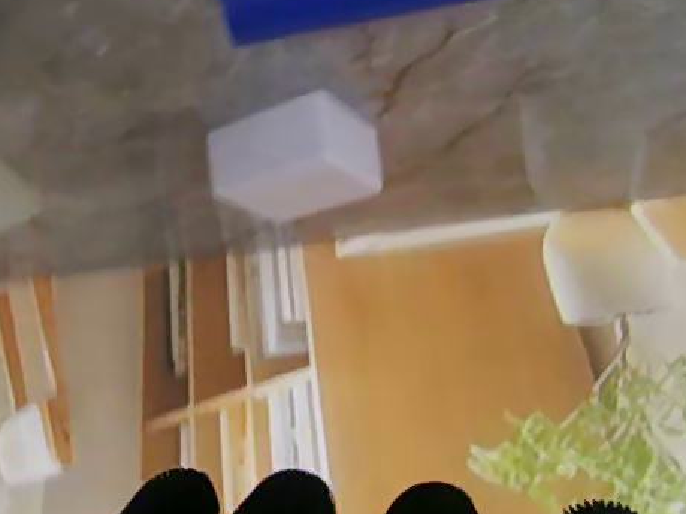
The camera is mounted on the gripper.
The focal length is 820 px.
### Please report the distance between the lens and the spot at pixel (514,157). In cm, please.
44.9 cm

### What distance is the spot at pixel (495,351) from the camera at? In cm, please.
51.3 cm

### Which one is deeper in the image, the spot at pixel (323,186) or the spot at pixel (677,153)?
The spot at pixel (677,153)

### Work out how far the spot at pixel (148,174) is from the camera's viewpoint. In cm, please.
39.5 cm

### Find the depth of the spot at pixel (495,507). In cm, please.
46.5 cm

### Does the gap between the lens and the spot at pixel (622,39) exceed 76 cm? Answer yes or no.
No

